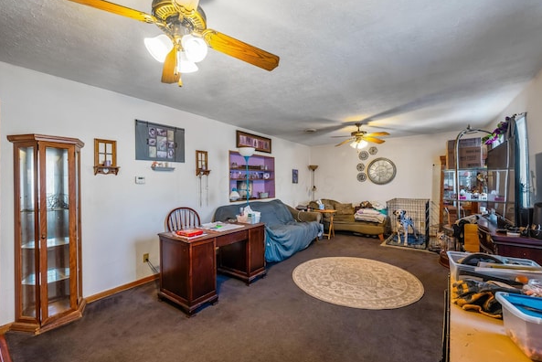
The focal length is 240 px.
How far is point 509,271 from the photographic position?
41.5 inches

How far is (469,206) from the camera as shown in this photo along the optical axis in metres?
4.75

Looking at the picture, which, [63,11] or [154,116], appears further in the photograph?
[154,116]

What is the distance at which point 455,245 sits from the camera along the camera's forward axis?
3.51 meters

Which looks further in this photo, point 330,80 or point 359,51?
point 330,80

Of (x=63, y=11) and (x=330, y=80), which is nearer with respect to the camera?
(x=63, y=11)

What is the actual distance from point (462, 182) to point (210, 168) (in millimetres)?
4133

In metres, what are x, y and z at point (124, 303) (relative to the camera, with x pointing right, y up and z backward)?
(-1.62, -1.36, -2.67)

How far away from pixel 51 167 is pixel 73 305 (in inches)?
54.4

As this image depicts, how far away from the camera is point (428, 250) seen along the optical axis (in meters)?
4.36

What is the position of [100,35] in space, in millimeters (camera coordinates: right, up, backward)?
(-1273, 1087, -1817)

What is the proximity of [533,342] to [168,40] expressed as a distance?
208cm

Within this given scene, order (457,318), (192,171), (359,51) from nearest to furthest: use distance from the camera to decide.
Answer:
(457,318), (359,51), (192,171)

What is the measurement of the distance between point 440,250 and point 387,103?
2.87 metres

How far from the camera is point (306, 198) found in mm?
7016

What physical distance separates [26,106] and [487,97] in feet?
17.4

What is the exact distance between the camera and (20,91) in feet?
7.63

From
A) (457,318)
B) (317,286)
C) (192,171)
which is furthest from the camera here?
(192,171)

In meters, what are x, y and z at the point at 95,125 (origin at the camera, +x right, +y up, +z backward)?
(-2.02, 0.64, -2.80)

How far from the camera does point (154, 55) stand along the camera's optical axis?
1510 mm

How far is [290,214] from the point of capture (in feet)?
17.5

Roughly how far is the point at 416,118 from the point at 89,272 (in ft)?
17.0

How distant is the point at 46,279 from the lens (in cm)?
226
